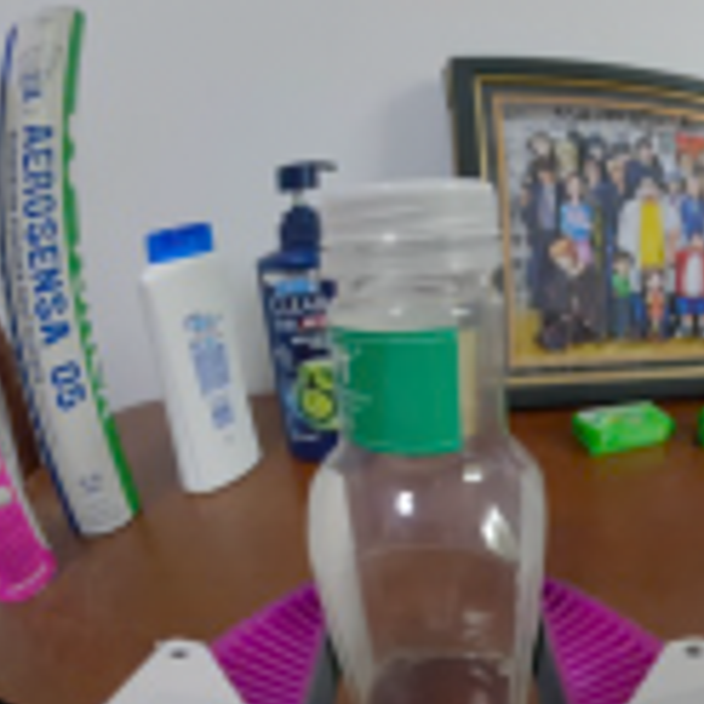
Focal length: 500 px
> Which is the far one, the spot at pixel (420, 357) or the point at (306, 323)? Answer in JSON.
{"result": "point at (306, 323)"}
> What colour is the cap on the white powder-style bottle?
The cap is blue.
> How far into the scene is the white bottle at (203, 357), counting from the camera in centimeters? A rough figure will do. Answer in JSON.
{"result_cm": 36}
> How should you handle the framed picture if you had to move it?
Gently, holding the frame's edges.
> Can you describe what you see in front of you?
A clear bottle with a white lid stands close to me on a brown wooden surface, with a white bottle, a dark blue pump bottle, a tall tube, a small green packet and a framed group photo behind it.
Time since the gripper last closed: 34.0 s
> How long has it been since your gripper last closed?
It has been 34.0 seconds since my gripper last closed.
